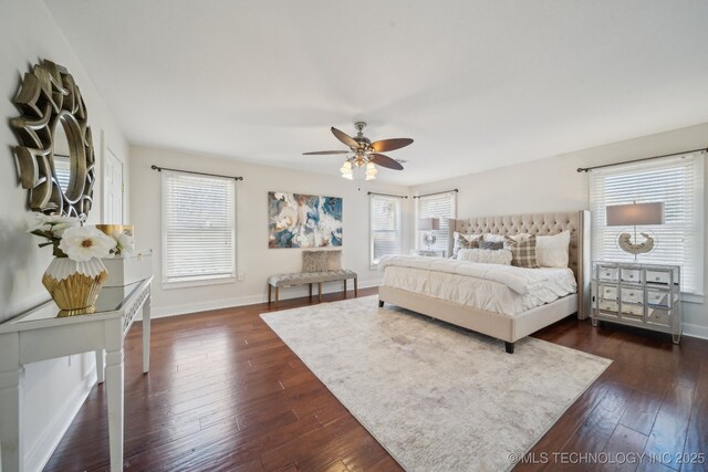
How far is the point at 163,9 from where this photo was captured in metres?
1.49

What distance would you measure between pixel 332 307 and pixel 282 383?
2079 millimetres

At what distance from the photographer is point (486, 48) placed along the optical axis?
177 cm

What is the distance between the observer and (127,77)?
2133 millimetres

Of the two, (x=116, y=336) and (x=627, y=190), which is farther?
(x=627, y=190)

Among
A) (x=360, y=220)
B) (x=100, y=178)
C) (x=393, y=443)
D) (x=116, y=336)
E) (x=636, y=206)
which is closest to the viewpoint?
(x=116, y=336)

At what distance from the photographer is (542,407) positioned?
1.81m

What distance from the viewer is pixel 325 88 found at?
225 cm

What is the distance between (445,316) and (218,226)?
373 cm

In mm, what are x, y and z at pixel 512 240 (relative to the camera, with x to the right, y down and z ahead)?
(2425, 68, 3969)

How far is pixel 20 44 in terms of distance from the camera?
129 centimetres

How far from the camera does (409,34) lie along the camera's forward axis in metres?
1.67

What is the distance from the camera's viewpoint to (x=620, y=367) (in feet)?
7.75

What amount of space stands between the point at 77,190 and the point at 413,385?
9.06 ft

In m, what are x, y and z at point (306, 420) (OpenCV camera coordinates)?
(-0.31, 1.22, 1.72)

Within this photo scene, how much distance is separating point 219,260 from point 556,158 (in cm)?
571

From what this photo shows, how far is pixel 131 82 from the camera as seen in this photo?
2.20m

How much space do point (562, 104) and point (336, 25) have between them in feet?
7.64

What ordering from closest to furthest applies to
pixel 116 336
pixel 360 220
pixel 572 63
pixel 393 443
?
pixel 116 336 < pixel 393 443 < pixel 572 63 < pixel 360 220

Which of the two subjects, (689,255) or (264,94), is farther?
(689,255)

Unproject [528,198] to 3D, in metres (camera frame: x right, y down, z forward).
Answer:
(3.00, -0.65, 4.48)

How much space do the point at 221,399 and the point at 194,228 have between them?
3.00 m
